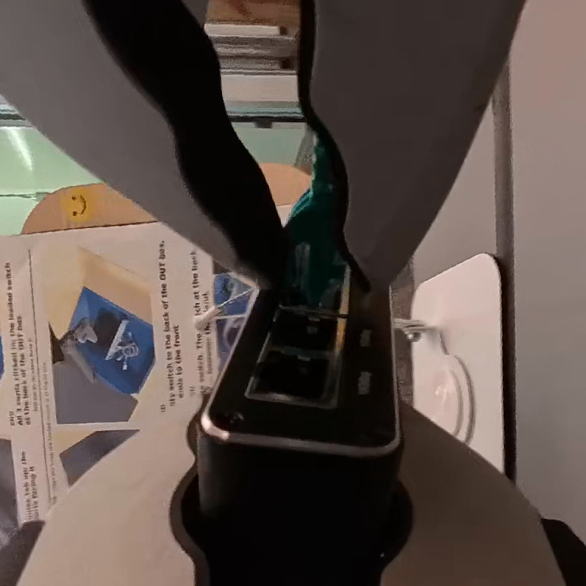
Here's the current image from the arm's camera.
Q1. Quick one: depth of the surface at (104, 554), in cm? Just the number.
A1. 8.0

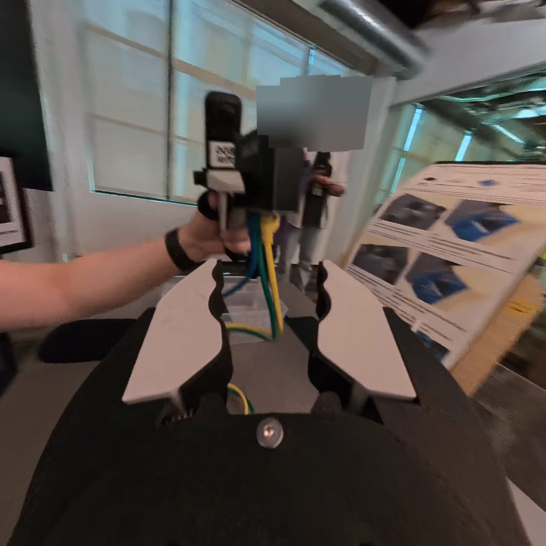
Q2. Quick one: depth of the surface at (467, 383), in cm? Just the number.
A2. 32.0

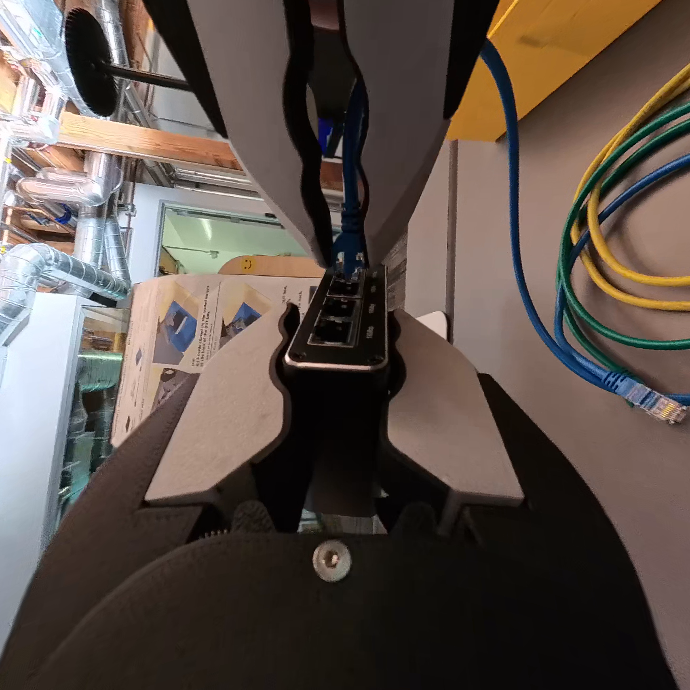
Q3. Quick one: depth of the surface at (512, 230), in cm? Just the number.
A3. 24.7

